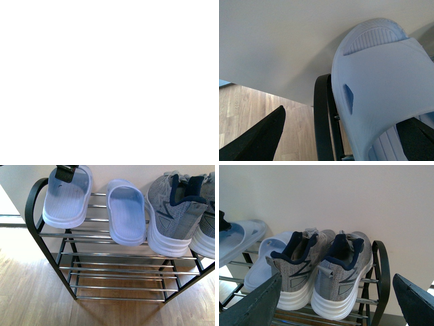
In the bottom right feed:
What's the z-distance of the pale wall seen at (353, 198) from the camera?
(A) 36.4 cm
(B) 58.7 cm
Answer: (A)
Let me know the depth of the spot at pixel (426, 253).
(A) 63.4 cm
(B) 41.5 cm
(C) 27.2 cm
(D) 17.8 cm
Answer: (B)
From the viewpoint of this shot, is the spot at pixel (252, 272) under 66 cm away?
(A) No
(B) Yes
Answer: (B)
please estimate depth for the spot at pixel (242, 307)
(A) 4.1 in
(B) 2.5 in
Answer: (B)
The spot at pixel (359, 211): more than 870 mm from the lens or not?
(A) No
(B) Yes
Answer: (A)
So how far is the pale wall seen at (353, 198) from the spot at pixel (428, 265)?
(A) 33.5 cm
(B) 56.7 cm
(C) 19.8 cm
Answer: (A)
